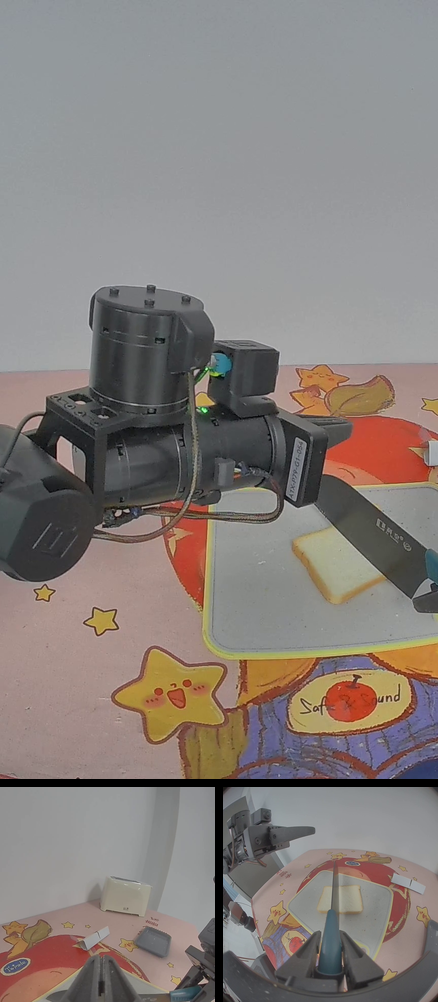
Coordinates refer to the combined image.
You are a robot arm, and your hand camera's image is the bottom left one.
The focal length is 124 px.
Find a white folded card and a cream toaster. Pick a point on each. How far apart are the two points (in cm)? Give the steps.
White folded card: at (95, 938), depth ≈ 32.7 cm
Cream toaster: at (125, 896), depth ≈ 56.6 cm
Gap in the image plane ≈ 17.8 cm
Depth gap = 56.6 - 32.7 = 23.9 cm
Total distance = sqrt(gap in the image plane^2 + depth gap^2) = sqrt(17.8^2 + 23.9^2) = 29.8 cm
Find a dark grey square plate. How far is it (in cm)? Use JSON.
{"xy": [152, 940], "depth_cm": 38.1}
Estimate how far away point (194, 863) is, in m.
1.057
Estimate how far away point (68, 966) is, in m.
0.237
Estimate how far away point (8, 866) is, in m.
0.291
